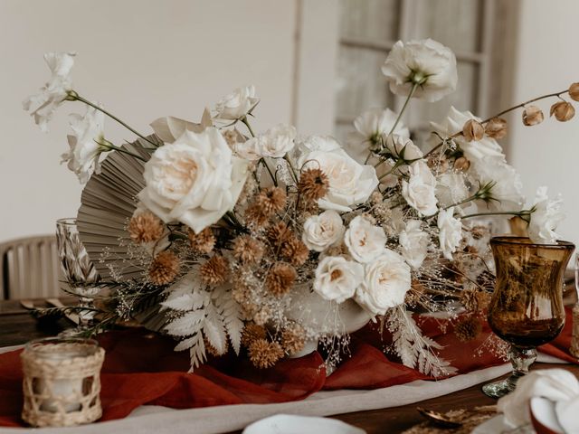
The estimated distance from the tan dried bud cluster located at (164,268) to the dried palm leaf fan located at (115,216) is 176 mm.
From where the picture was taken, the floral centerpiece is about 1167 mm away.
The distance from the camera to the dried palm leaf fan is 1284 mm.
The estimated depth of the tan dried bud cluster located at (164,268) from the camera is 1136 mm.
Out of the woven rattan votive and point (508,317), the one further from the camera is point (508,317).
The distance from the camera to point (314,209) is 1166 mm.
The distance from the camera to the amber glass goblet is 1174 mm.
